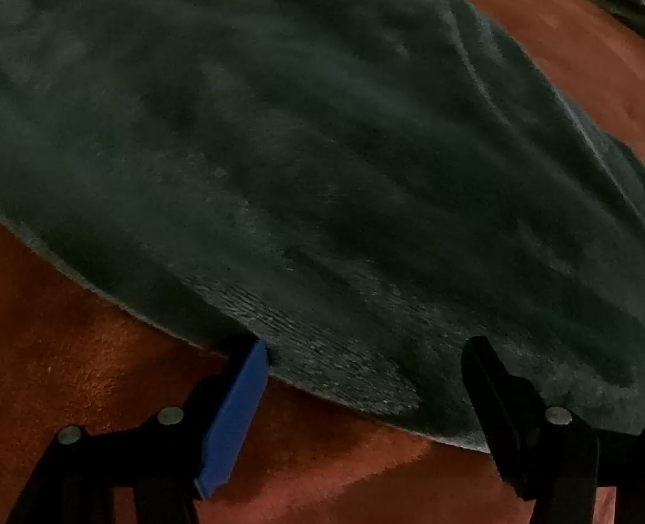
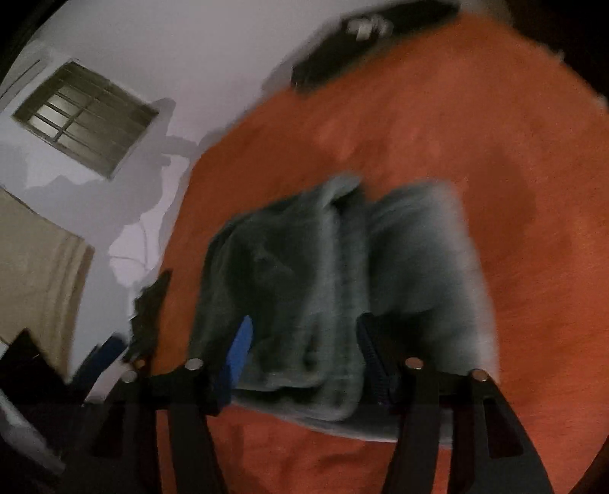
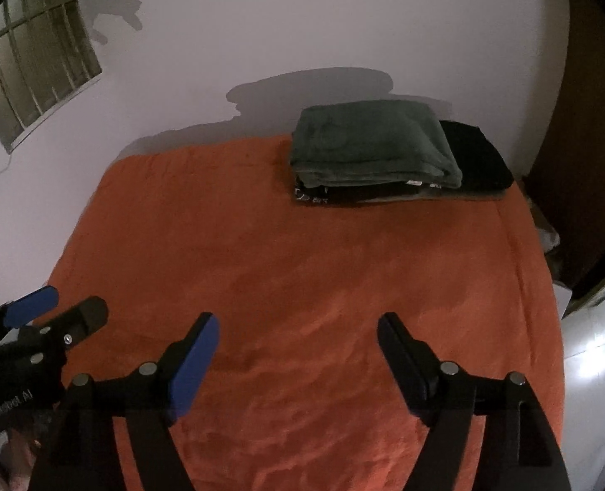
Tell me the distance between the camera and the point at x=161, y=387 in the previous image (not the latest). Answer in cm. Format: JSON {"value_cm": 6.5}
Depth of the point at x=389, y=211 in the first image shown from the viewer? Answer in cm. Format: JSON {"value_cm": 14.3}
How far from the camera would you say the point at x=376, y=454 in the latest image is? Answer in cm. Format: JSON {"value_cm": 28.0}
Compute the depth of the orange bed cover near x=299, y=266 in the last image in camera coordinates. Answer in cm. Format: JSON {"value_cm": 48.1}
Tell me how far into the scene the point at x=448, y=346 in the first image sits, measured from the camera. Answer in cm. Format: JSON {"value_cm": 13.1}
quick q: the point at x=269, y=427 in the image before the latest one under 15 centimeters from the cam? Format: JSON {"value": false}
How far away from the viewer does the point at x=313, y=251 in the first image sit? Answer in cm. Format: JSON {"value_cm": 13.6}
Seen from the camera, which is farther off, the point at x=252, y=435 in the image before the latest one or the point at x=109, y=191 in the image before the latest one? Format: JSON {"value": "point at x=109, y=191 in the image before the latest one"}
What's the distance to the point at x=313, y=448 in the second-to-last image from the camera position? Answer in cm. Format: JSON {"value_cm": 19.7}
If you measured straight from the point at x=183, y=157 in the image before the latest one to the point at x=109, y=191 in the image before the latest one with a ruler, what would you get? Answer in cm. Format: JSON {"value_cm": 48.1}
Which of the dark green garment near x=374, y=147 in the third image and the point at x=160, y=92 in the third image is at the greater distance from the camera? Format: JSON {"value": "point at x=160, y=92 in the third image"}
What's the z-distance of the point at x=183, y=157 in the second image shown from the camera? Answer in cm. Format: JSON {"value_cm": 110.5}
